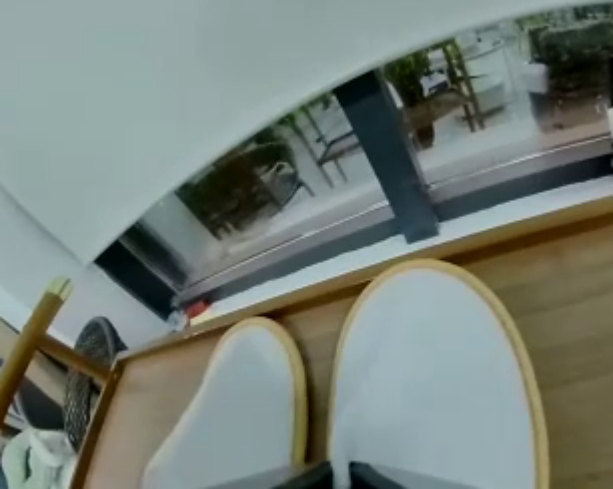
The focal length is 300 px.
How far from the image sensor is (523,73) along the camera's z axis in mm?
662

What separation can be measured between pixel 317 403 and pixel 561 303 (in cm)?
15.5

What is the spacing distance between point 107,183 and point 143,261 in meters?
0.484

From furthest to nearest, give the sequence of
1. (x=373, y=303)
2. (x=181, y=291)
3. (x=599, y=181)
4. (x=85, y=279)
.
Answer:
1. (x=181, y=291)
2. (x=85, y=279)
3. (x=599, y=181)
4. (x=373, y=303)

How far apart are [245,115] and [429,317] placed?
0.487m

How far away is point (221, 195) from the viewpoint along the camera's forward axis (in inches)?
42.12

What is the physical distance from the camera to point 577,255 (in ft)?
0.446

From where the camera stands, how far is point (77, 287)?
0.843 metres

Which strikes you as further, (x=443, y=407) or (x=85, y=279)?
(x=85, y=279)

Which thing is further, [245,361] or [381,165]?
[381,165]

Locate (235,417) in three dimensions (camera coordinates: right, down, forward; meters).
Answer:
(-0.050, 0.113, 0.178)

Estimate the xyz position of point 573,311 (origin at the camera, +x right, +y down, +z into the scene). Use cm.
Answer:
(13.7, 2.8, 11.8)

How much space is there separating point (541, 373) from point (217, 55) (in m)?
0.568

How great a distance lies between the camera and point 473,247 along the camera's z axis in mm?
175

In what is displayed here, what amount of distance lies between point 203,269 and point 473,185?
3.207 feet

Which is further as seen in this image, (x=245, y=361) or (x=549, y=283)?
(x=245, y=361)

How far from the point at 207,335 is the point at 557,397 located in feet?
0.944

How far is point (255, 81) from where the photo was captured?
0.483 meters

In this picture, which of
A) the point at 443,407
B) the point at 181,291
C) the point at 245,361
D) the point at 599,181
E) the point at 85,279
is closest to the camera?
the point at 443,407

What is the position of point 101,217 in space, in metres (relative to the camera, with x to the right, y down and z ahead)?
(-0.520, -0.088, 0.722)

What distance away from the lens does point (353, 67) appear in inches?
17.53

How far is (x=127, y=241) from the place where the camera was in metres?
1.038

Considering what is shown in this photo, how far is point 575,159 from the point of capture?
1.705 feet
